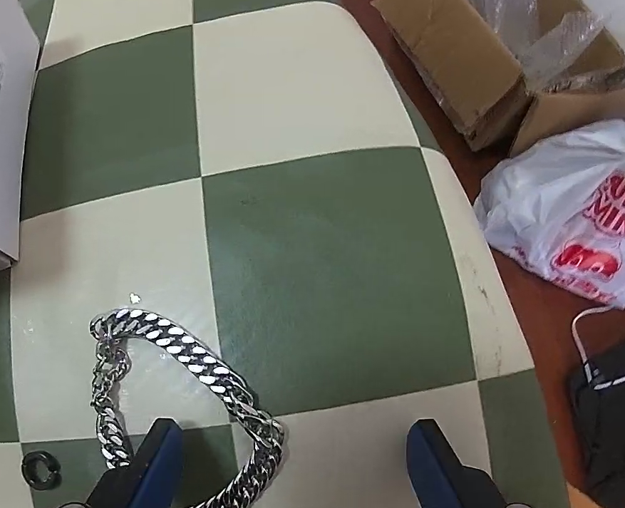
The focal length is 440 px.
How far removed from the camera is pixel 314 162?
14.0cm

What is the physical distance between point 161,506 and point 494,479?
9.4 centimetres

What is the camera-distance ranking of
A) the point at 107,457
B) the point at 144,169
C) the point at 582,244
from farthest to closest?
the point at 582,244 > the point at 144,169 > the point at 107,457

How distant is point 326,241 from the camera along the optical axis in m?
0.132

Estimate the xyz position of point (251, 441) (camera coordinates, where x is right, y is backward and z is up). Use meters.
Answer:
(-0.017, -0.113, -0.052)

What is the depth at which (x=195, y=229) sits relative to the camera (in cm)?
13.2

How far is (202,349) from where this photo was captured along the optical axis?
120mm

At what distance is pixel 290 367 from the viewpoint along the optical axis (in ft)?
0.394

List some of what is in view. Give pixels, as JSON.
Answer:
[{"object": "heavy chain bracelet", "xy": [184, 394]}]

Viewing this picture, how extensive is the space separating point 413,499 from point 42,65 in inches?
8.73

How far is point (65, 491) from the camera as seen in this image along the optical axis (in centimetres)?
10.6

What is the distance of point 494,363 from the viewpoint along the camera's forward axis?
4.78 inches

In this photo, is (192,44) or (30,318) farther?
(192,44)

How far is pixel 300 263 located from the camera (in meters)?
0.129

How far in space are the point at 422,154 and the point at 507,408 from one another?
3.36 inches

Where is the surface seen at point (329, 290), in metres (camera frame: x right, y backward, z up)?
(0.005, -0.127, -0.010)

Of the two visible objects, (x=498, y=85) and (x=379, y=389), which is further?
(x=498, y=85)

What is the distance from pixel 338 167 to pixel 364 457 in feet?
0.291
